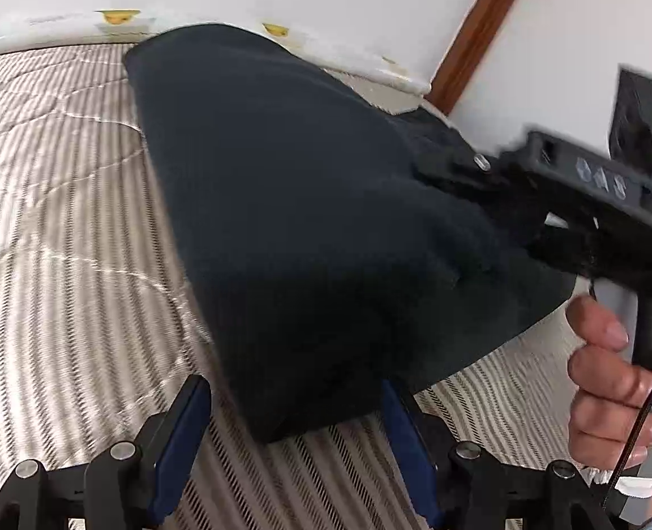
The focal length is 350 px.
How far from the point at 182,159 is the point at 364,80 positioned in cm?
50.8

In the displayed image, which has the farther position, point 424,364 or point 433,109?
point 433,109

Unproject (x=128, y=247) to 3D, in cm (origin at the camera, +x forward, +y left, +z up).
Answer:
(15.0, 9.6, 1.0)

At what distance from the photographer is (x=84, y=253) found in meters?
0.137

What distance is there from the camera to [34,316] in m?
0.106

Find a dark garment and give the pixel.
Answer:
(329,212)

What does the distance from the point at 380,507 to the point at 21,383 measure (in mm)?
152

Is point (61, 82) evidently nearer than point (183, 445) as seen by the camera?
No

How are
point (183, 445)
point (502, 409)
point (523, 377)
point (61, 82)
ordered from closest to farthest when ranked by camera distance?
point (183, 445) → point (502, 409) → point (523, 377) → point (61, 82)

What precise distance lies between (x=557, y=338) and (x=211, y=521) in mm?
301

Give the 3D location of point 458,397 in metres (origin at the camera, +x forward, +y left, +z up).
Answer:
(0.168, -0.073, -0.070)

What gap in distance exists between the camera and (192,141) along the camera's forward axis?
15.6cm

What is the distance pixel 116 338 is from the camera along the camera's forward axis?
0.119 meters

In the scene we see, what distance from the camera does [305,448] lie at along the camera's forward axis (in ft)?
0.400

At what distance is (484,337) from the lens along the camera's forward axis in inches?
7.23

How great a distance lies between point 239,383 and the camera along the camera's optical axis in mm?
118

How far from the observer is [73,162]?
172 mm

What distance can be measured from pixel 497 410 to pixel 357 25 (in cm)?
63.8
